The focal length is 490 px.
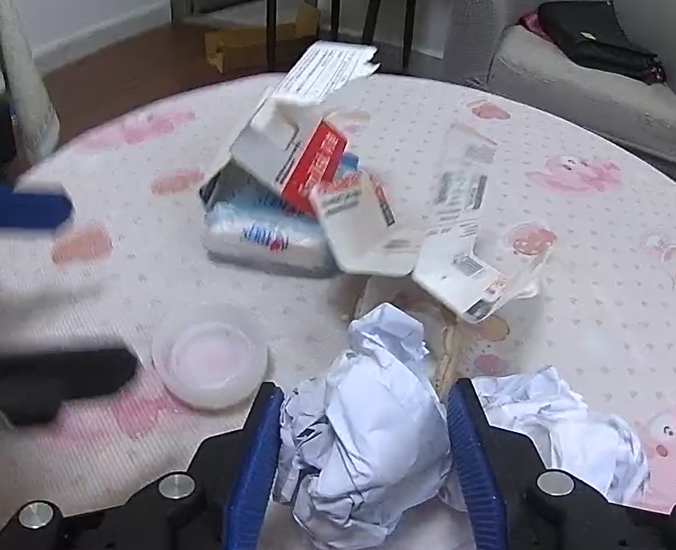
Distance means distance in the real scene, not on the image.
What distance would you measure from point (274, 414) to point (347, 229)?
0.079m

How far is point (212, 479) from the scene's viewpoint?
0.085 meters

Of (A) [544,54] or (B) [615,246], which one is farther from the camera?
(A) [544,54]

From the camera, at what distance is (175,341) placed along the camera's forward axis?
0.577 ft

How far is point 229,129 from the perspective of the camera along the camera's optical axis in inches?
11.36

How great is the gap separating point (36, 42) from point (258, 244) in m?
2.093

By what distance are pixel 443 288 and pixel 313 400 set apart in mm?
61

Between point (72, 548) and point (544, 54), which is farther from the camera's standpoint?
point (544, 54)

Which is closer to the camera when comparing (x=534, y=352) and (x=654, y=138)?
(x=534, y=352)

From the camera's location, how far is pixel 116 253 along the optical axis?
0.206 metres

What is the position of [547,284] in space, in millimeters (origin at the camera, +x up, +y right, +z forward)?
(-5, 95, 208)

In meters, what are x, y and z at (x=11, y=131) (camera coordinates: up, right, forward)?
(0.409, -0.965, 1.157)

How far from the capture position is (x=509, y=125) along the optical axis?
0.320 metres

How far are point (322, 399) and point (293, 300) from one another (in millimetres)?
83

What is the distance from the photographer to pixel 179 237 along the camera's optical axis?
217 mm

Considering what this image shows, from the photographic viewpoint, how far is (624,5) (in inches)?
41.00

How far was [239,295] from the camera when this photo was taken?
194mm

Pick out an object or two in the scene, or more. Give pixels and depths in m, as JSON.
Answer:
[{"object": "crumpled white paper ball", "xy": [366, 445], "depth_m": 0.100}]
